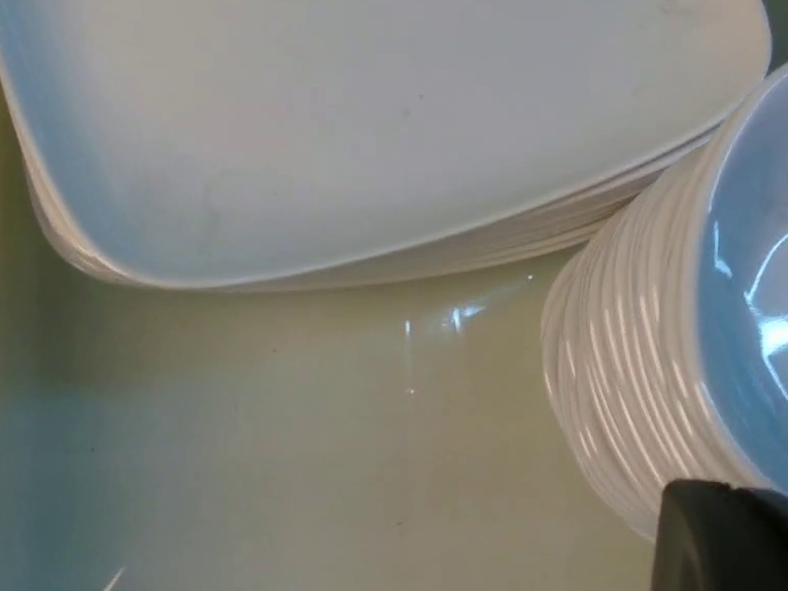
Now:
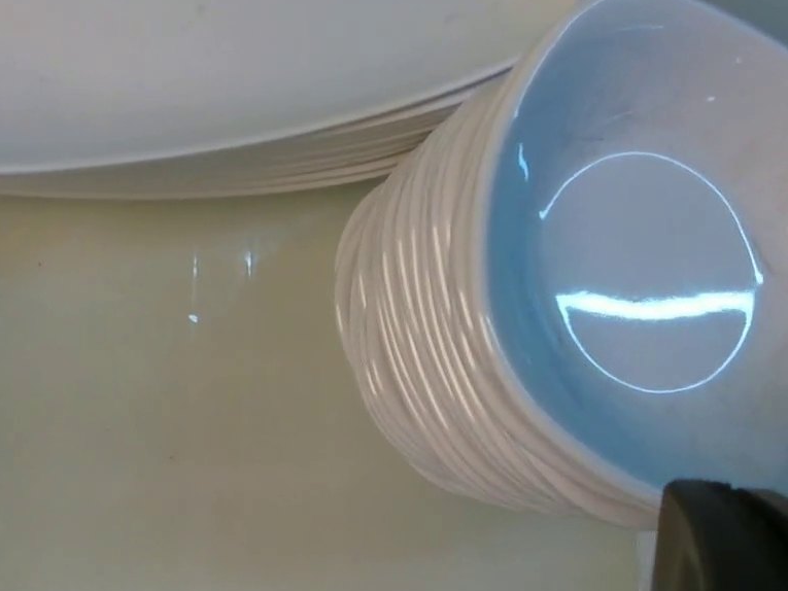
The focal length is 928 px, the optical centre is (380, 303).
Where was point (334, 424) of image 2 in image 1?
[547, 485]
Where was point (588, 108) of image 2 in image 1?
[787, 176]
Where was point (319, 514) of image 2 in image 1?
[539, 573]
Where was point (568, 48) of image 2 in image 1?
[762, 123]
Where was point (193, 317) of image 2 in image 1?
[410, 391]
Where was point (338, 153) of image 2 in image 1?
[536, 231]
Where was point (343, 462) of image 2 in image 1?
[558, 522]
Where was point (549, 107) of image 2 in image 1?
[747, 179]
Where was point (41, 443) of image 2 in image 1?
[283, 511]
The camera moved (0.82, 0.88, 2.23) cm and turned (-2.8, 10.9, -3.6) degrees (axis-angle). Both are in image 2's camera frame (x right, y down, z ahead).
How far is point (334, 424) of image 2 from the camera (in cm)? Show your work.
In image 1: (547, 485)
Lens distortion: small
Corrected for the turn = (547, 485) rotated by (2.8, -10.9, 3.6) degrees = (358, 440)
Disparity in x = 358 - 334 = 24 px
Pixels from centre = 358 - 380 = -22 px
Depth = (focal length * move right - pixels from centre * move ahead) / disparity = (928 * 0.82 - (-22) * 2.23) / 24 = (760.96 - (-49.06)) / 24 = 810.02 / 24 = 33.8 cm
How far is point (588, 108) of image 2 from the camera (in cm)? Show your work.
In image 1: (787, 176)
Lens distortion: small
Corrected for the turn = (787, 176) rotated by (2.8, -10.9, 3.6) degrees = (601, 158)
Disparity in y = 158 - 108 = 50 px
Pixels from centre = 158 - 303 = -145 px
Depth = (focal length * move down - pixels from centre * move ahead) / disparity = (928 * 0.88 - (-145) * 2.23) / 50 = (816.64 - (-323.35)) / 50 = 1139.99 / 50 = 22.8 cm
